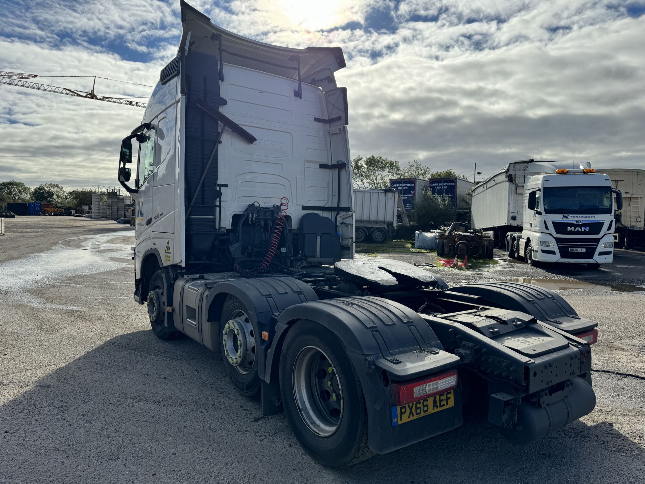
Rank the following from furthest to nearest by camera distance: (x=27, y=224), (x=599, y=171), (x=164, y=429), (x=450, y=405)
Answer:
(x=27, y=224), (x=599, y=171), (x=164, y=429), (x=450, y=405)

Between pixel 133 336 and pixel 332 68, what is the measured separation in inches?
180

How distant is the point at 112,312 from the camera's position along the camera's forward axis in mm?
7828

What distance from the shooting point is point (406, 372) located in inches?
98.8

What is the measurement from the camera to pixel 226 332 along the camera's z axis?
420 cm

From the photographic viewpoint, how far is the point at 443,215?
116 ft

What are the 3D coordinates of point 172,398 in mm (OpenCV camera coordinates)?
(-1369, 1427, 4125)

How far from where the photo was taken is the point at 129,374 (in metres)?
4.76

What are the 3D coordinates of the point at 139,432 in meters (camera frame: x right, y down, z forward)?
(-1.40, 1.46, 3.48)

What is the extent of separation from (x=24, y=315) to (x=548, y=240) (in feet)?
45.4

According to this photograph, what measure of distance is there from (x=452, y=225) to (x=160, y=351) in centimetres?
2162

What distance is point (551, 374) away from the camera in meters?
2.76

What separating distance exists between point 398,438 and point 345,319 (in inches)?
29.2

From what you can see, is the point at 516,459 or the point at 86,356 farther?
the point at 86,356

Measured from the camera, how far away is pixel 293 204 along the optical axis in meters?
6.11

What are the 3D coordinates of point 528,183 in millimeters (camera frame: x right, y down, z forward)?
(7212, -2063, 15852)

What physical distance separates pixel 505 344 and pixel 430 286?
1.32 metres

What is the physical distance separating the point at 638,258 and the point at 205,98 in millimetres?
20200

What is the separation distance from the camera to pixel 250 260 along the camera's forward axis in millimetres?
5598

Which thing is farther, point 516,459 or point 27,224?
point 27,224

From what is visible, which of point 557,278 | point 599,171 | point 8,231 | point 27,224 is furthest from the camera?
point 27,224

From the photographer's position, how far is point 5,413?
3.79m

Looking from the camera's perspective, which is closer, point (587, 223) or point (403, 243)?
point (587, 223)
